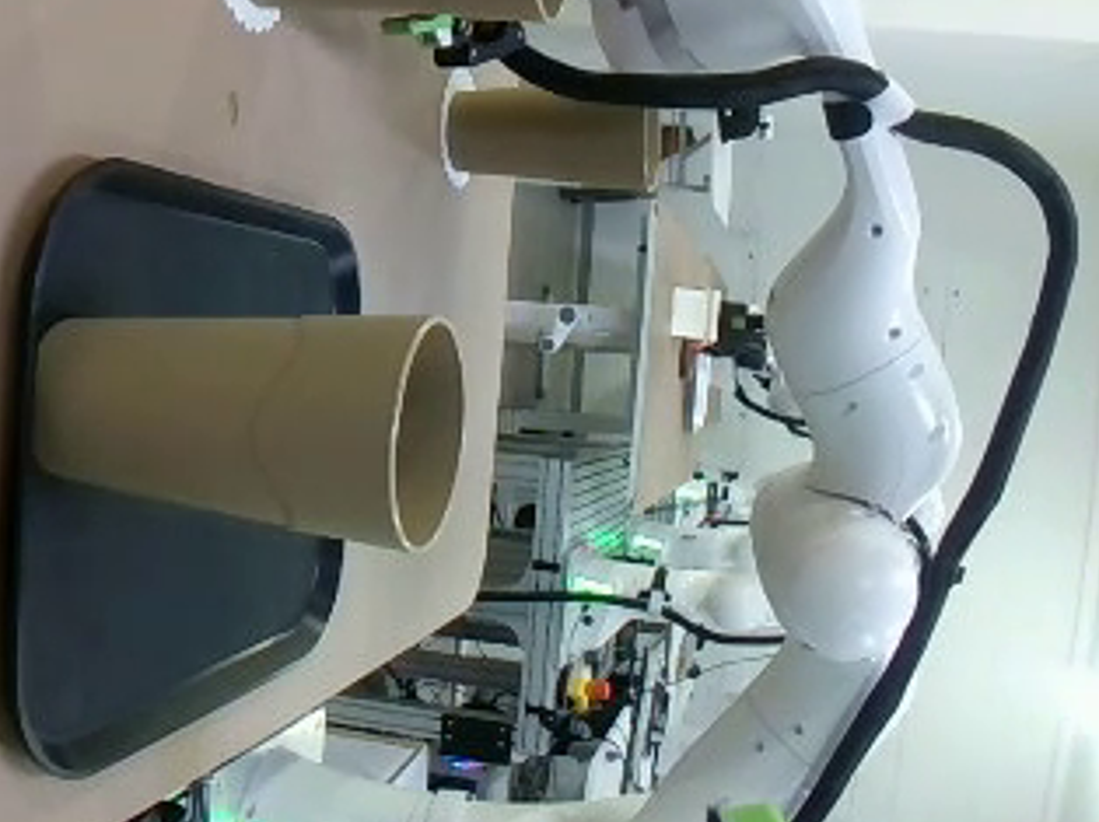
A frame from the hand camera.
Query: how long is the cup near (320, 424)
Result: 0.167 m.
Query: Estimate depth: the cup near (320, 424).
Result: 0.427 m.
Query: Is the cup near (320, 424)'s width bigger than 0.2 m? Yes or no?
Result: No.
